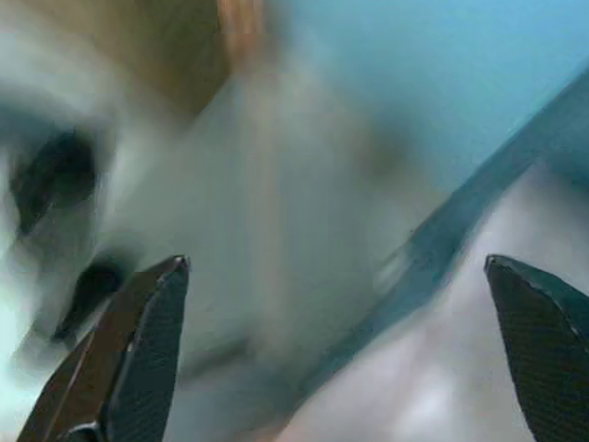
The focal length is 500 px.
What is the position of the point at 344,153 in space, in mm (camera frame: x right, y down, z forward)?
(87, -117, 863)

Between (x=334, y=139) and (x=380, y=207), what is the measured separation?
142 millimetres

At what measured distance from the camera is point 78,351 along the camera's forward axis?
0.079 m

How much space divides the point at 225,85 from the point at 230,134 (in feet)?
0.297

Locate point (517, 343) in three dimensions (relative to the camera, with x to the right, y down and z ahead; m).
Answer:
(0.045, 0.024, 0.101)

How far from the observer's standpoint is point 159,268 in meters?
0.103

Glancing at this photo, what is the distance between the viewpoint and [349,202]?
2.793 feet

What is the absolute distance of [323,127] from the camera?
866mm

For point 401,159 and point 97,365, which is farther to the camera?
point 401,159

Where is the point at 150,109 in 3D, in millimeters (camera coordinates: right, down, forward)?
(-241, -188, 840)

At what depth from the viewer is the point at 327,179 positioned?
856 mm

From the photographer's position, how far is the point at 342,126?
2.817 ft

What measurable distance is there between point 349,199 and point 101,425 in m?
0.796

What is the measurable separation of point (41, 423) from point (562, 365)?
3.19 inches

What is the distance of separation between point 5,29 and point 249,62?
1.405ft

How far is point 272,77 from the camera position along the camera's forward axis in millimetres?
881

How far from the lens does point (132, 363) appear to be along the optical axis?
7.8 cm

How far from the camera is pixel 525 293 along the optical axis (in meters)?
0.098

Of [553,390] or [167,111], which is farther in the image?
[167,111]

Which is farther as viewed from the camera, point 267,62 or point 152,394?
point 267,62
